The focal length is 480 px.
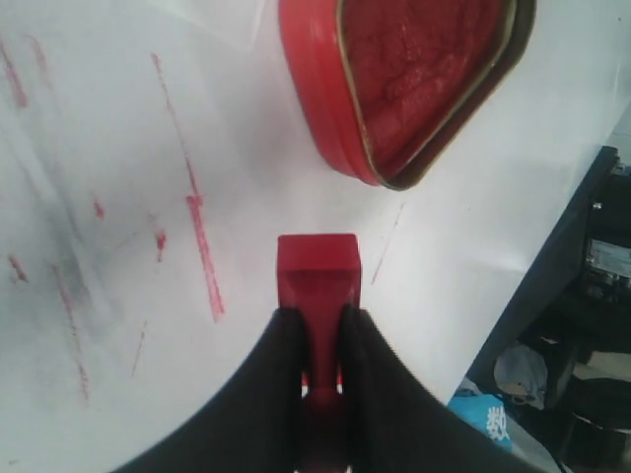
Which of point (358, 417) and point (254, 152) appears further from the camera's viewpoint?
point (254, 152)

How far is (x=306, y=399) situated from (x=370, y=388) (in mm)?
31

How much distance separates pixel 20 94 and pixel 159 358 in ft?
0.241

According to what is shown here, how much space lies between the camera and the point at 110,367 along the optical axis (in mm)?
120

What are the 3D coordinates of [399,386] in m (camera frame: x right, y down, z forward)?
(0.014, 0.029, 0.082)

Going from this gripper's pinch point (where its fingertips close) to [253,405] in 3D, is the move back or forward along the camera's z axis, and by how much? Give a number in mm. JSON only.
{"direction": "back", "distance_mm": 44}

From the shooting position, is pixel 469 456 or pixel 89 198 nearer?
pixel 469 456

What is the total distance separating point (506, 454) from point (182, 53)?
0.339ft

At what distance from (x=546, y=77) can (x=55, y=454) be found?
1.054 ft

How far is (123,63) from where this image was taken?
106 mm

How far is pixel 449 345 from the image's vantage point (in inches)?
11.73

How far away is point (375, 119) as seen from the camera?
0.165m

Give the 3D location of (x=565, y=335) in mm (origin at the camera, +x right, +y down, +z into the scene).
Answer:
(743, 358, 1451)

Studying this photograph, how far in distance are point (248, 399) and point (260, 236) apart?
76 millimetres

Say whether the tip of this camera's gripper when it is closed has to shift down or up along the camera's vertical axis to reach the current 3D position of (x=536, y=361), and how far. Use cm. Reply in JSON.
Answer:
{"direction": "down", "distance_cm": 42.4}

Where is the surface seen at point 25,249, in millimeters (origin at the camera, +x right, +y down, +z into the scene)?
(-58, 7, 99)

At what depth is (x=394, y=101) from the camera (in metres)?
0.170

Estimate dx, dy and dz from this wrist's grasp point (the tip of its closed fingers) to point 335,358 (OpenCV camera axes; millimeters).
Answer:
(3, 1, -8)

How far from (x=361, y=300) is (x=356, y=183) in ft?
0.173

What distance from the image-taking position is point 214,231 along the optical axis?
135mm

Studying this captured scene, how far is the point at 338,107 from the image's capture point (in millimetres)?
136

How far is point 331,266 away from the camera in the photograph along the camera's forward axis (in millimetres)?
115

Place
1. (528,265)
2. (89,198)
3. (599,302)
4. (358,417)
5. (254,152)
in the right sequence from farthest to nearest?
1. (599,302)
2. (528,265)
3. (254,152)
4. (89,198)
5. (358,417)

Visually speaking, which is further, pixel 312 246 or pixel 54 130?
pixel 312 246

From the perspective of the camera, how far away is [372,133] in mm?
165

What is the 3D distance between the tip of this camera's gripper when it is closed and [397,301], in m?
0.117

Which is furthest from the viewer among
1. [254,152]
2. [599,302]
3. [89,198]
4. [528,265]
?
[599,302]
